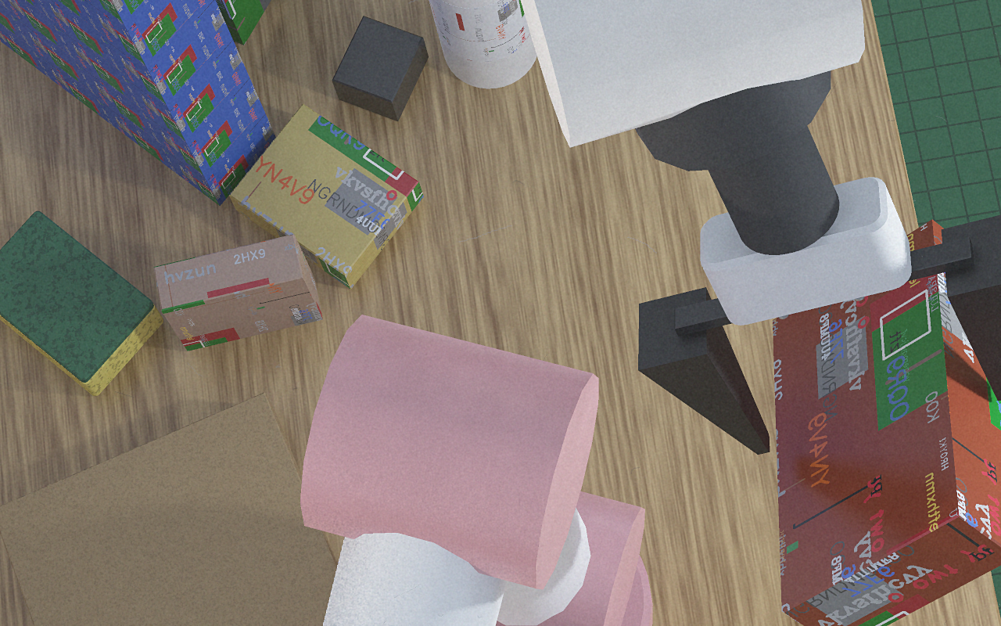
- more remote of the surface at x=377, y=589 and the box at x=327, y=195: box at x=327, y=195
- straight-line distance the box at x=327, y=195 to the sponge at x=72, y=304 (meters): 0.16
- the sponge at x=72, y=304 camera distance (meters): 1.58
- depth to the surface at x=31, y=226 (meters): 1.60
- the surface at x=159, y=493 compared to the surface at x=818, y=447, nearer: surface at x=818, y=447
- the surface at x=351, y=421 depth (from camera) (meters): 1.08
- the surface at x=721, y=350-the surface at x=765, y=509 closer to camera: surface at x=721, y=350
